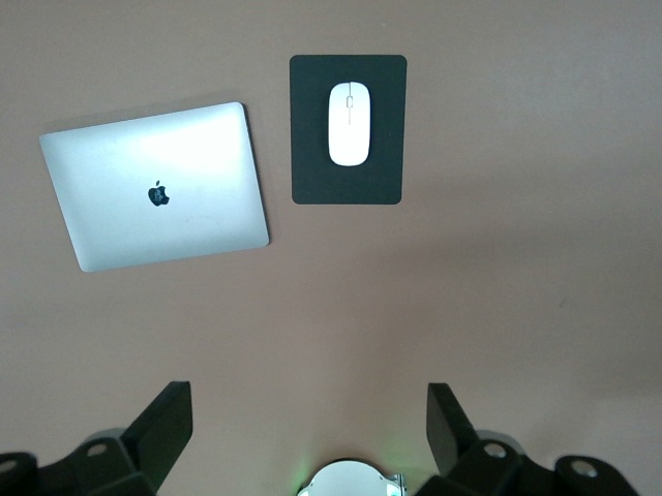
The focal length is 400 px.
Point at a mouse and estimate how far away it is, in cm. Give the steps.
Pixel: (350, 97)
Edges: (349, 82), (349, 165)
Size in pixels = 165 - 82 = 83 px
Physical size: about 11.4 cm
Distance from the camera = focal length * physical size / size in pixels = 400 * 11.4 / 83 = 54.9 cm
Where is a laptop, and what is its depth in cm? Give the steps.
Pixel: (157, 188)
Edges: (60, 206), (256, 173)
Size in pixels = sqrt((256 - 60)^2 + (206 - 173)^2) = 199 px
Physical size: about 30.6 cm
Distance from the camera = focal length * physical size / size in pixels = 400 * 30.6 / 199 = 61.5 cm
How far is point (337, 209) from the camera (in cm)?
60.9
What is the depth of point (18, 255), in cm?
62.9
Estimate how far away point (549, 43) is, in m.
0.552
